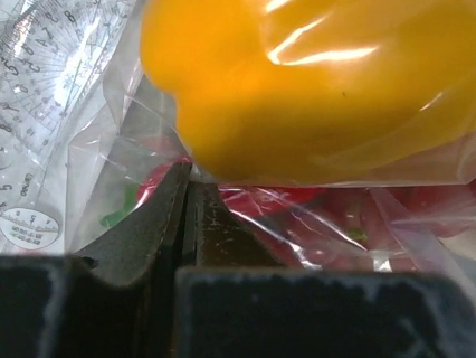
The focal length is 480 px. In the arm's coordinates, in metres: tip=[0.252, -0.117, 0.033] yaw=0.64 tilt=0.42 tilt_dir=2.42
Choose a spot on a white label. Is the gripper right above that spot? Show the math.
White label: pixel (30, 228)
Spot straight below the gripper: (202, 129)
Error right in the image ~ -0.074 m
Error up in the image ~ -0.054 m
Image right, in the arm's axes = (cos(yaw), sin(yaw)) = (cos(0.64), sin(0.64)) = (0.802, 0.597)
Image up, in the arm's axes = (-sin(yaw), cos(yaw)) = (-0.597, 0.802)
Move = error right * image right + error up * image up = -0.074 * (0.802, 0.597) + (-0.054) * (-0.597, 0.802) = (-0.027, -0.087) m
Target = tip + move = (0.252, -0.117) + (-0.027, -0.087) = (0.225, -0.204) m
Length of the move = sqrt((-0.027)**2 + (-0.087)**2) = 0.091 m
Lined up (within 0.02 m)? 0.091 >= 0.02, so no
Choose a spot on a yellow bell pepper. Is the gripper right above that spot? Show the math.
Yellow bell pepper: pixel (357, 25)
Spot straight below the gripper: (202, 129)
Error right in the image ~ 0.036 m
Error up in the image ~ 0.058 m
Image right, in the arm's axes = (cos(yaw), sin(yaw)) = (cos(0.64), sin(0.64)) = (0.802, 0.597)
Image up, in the arm's axes = (-sin(yaw), cos(yaw)) = (-0.597, 0.802)
Move = error right * image right + error up * image up = 0.036 * (0.802, 0.597) + 0.058 * (-0.597, 0.802) = (-0.006, 0.068) m
Target = tip + move = (0.252, -0.117) + (-0.006, 0.068) = (0.246, -0.049) m
Length of the move = sqrt((-0.006)**2 + 0.068**2) = 0.068 m
Lined up (within 0.02 m)? 0.068 >= 0.02, so no
